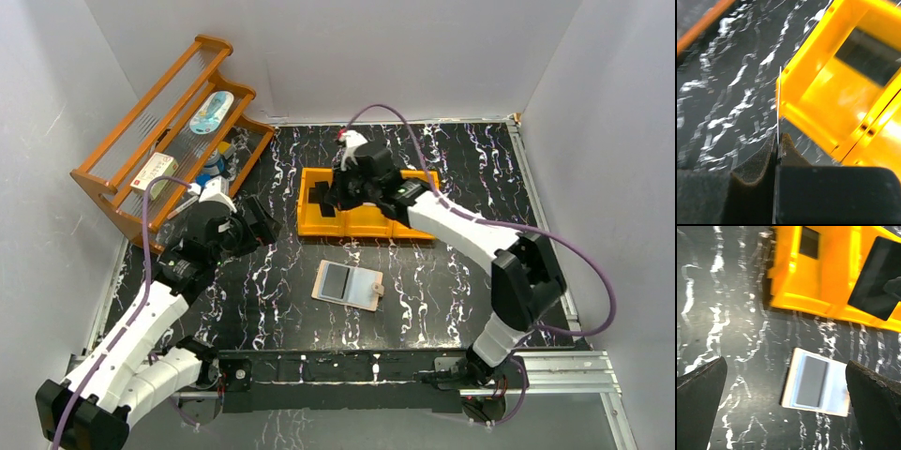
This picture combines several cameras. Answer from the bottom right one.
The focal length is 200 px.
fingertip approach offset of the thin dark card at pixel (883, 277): 4.5 inches.
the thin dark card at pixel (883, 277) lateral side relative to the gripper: Right.
